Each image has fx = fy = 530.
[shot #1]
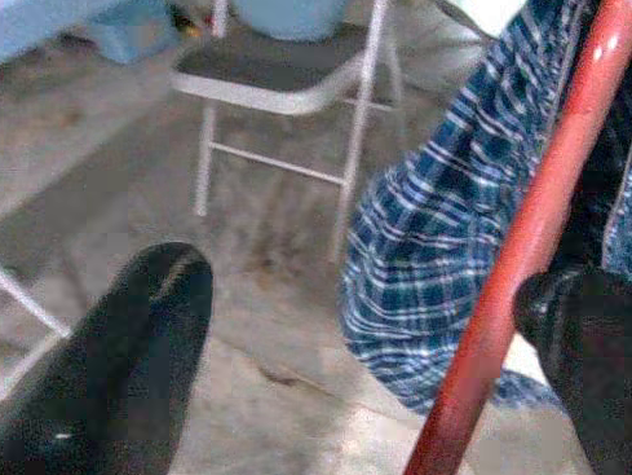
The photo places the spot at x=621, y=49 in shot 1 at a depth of 11.5 cm.
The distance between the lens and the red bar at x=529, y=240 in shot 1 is 10.8 cm.
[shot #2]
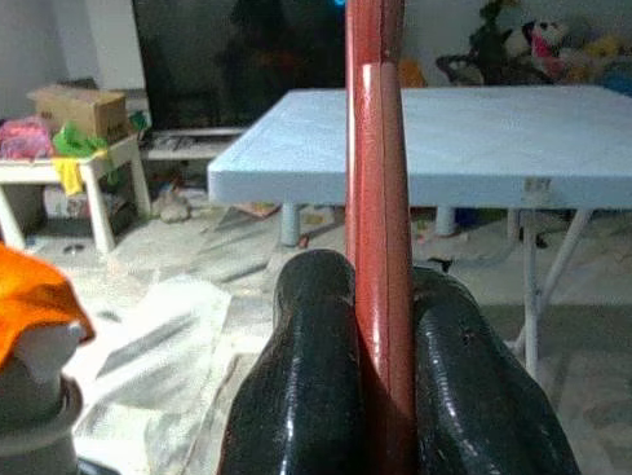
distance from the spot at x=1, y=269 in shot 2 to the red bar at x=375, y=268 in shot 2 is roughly 66.4 cm
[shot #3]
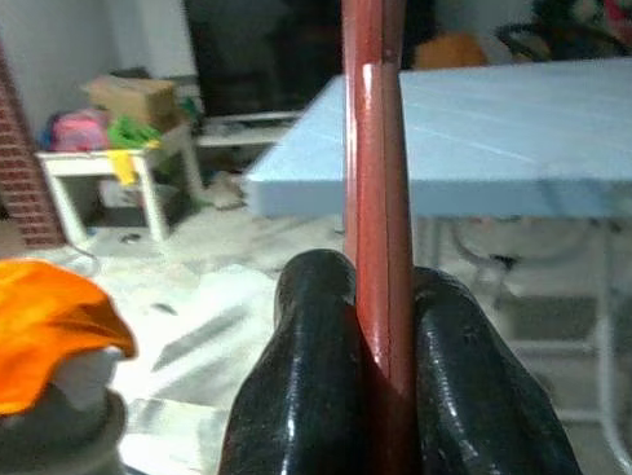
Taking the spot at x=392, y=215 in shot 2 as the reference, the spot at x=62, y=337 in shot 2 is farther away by 51.5 cm.
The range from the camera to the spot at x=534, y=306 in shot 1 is 9.3 cm.
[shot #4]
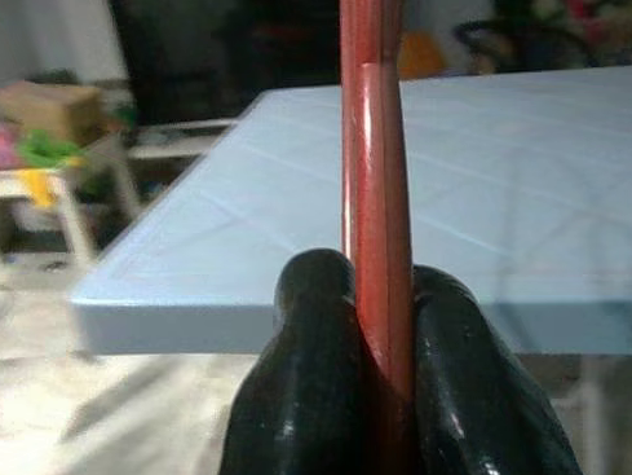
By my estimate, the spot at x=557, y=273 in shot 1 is 9.3 cm from the camera.
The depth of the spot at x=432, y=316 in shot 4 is 7.0 cm.
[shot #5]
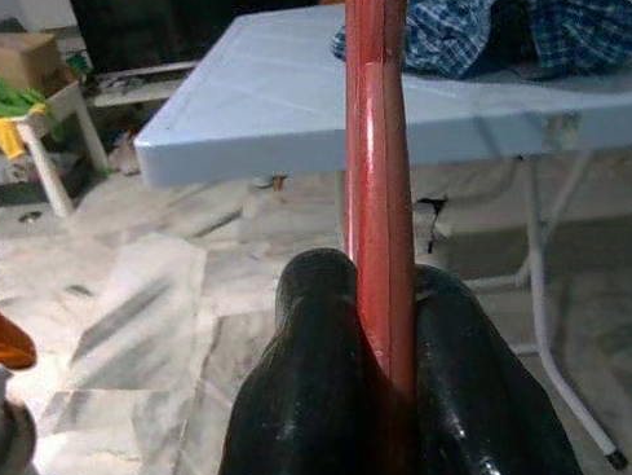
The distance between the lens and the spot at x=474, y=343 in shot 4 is 6.4 cm.
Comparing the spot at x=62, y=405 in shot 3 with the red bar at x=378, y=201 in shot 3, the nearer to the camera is the red bar at x=378, y=201 in shot 3.
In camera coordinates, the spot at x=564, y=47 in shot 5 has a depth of 49.5 cm.
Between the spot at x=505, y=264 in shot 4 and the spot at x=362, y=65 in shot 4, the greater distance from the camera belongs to the spot at x=505, y=264 in shot 4.
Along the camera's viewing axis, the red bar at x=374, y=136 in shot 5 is 9.5 cm out.
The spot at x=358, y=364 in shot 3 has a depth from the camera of 6.6 cm.
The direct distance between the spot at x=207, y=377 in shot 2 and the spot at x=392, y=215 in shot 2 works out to 141.9 cm.
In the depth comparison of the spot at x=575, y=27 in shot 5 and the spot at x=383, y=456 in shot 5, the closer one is the spot at x=383, y=456 in shot 5.
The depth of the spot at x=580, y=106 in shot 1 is 11.5 cm.
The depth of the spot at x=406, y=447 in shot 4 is 6.5 cm.
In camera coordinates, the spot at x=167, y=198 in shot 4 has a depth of 51.7 cm.
